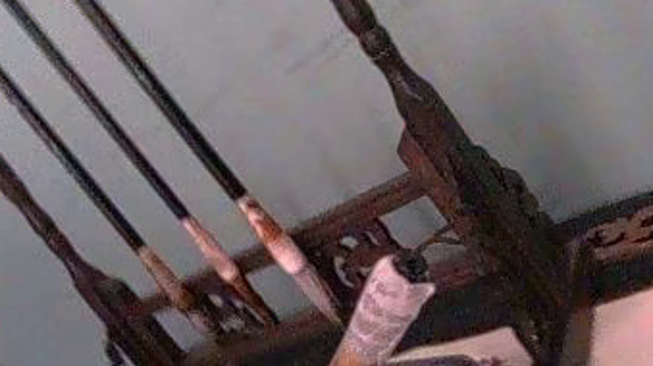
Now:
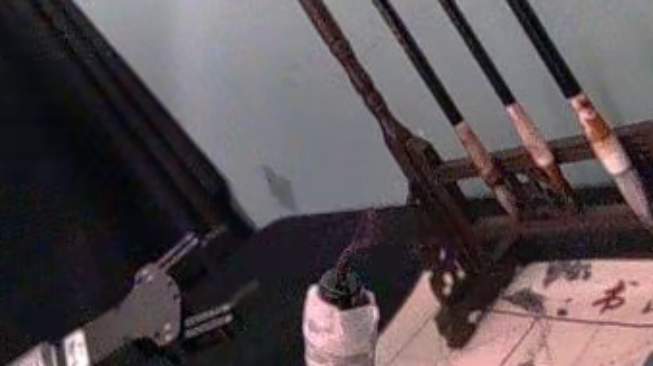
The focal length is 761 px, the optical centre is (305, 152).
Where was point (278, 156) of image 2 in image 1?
out of view
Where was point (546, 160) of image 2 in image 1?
[230, 273]
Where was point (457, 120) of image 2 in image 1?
[138, 245]
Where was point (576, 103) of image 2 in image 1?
[244, 205]
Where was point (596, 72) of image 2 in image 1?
[281, 188]
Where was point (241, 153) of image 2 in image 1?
out of view
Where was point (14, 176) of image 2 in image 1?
out of view
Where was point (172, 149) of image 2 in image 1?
out of view
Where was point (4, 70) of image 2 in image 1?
out of view
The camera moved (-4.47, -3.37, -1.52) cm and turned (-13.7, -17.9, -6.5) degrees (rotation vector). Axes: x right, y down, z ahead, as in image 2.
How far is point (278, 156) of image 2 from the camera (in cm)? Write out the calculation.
In image 1: out of view, so can't triangulate
Estimated depth ≈ 94.3 cm
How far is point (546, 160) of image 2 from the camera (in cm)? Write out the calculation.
In image 1: (230, 273)
Lens distortion: small
With the camera's turn undone = (230, 273) rotated by (13.7, 17.9, 6.5) degrees = (468, 94)
Disparity in x = 468 - 546 = -78 px
Pixels from centre = 468 - 305 = 163 px
Depth = (focal length * move right - pixels from centre * move ahead) / disparity = (761 * (-4.47) - 163 * (-1.52)) / (-78) = (-3401.67 - (-247.76)) / (-78) = -3153.91 / (-78) = 40.4 cm
